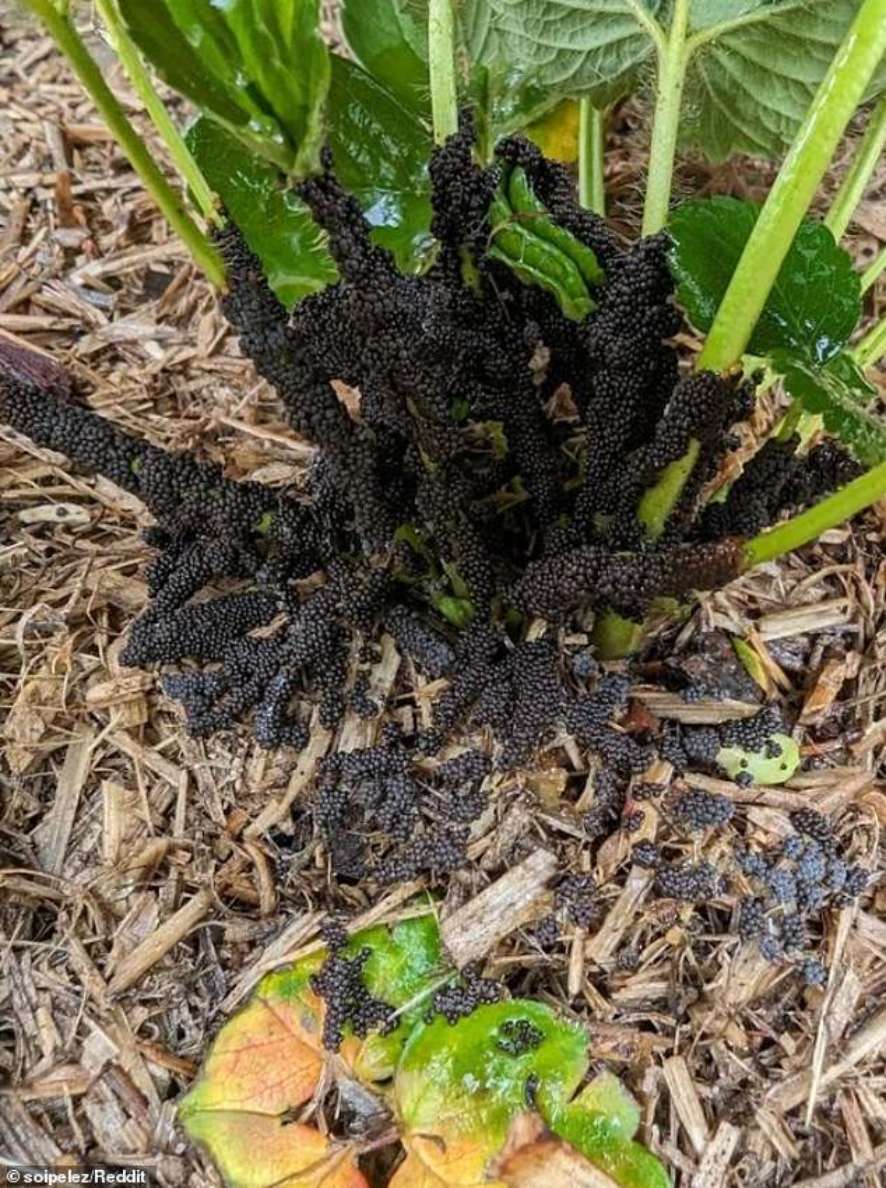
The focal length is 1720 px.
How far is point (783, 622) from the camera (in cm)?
30.2
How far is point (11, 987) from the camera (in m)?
0.271
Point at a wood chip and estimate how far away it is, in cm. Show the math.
Position in the image: (64, 802)
Edge pixels: (45, 870), (87, 726)
Size in the image = sqrt((87 - 45)^2 + (870 - 726)^2) = 150 px
Actual size: about 2.5 cm
Distance from the camera = focal length * actual size / size in the image = 1720 * 2.5 / 150 = 28.7 cm
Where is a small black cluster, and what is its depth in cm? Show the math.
Position in the image: (397, 811)
Edge pixels: (315, 818), (485, 802)
Size in the image = sqrt((485 - 315)^2 + (818 - 802)^2) = 171 px
Actual size: about 2.8 cm
Distance from the camera = focal length * actual size / size in the image = 1720 * 2.8 / 171 = 28.2 cm
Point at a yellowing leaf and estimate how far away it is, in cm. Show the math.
Position in the image: (263, 1055)
Edge pixels: (186, 1124), (316, 997)
Size in the image = sqrt((316 - 186)^2 + (1124 - 997)^2) = 182 px
Actual size: about 2.8 cm
Distance from the camera = focal length * actual size / size in the image = 1720 * 2.8 / 182 = 26.5 cm
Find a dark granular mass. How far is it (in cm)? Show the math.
Position in the image: (795, 891)
Edge pixels: (773, 960), (821, 814)
Size in the image = sqrt((821 - 773)^2 + (960 - 814)^2) = 154 px
Actual size: about 2.5 cm
Distance from the camera = focal length * actual size / size in the image = 1720 * 2.5 / 154 = 27.9 cm
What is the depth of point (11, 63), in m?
0.387
